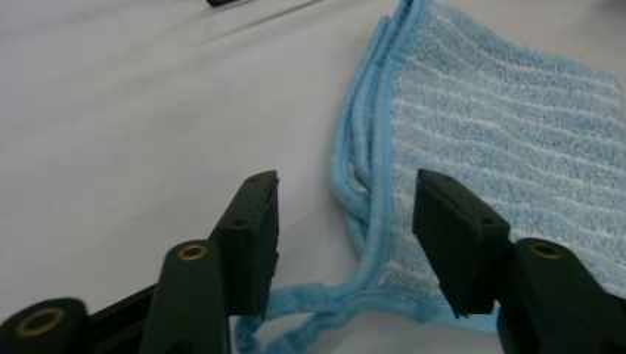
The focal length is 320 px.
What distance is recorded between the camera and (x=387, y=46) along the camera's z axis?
0.545 ft

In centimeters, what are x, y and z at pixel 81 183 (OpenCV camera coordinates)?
(-9.5, 0.3, 13.1)

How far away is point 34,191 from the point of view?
0.126 m

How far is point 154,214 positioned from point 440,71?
0.152m

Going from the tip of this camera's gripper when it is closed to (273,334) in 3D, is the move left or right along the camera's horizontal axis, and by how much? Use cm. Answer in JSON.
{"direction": "left", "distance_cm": 2.3}

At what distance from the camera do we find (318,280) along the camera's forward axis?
127 millimetres

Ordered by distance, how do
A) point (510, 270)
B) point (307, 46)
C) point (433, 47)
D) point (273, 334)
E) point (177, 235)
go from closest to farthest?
point (510, 270) < point (273, 334) < point (177, 235) < point (433, 47) < point (307, 46)

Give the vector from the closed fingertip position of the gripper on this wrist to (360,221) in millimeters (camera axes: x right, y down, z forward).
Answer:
(10, 12, 22)

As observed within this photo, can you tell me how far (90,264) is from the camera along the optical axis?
0.382 feet

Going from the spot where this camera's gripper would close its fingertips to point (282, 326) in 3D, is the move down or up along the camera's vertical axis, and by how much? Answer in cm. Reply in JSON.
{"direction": "down", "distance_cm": 4.3}

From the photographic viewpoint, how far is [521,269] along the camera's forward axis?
0.060m

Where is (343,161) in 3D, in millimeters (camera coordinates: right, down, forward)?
(14, -7, 142)

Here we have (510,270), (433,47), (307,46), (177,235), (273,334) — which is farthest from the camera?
(307,46)

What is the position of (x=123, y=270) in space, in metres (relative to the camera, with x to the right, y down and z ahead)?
(-0.070, 0.035, 0.117)

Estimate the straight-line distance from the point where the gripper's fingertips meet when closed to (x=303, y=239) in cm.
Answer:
3.2

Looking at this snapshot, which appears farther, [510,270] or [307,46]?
[307,46]

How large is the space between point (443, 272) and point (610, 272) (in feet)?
0.328

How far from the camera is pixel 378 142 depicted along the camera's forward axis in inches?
5.42

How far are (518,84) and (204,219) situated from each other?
0.179 meters

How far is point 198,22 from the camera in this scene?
0.187 metres

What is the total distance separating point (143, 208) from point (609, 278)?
18.7cm

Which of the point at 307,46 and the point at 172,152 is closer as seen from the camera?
the point at 172,152

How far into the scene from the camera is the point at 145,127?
148 millimetres

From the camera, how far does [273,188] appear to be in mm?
93

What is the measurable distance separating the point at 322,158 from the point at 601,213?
0.128 metres

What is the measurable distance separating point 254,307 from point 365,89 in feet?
0.387

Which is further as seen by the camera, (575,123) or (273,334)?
(575,123)
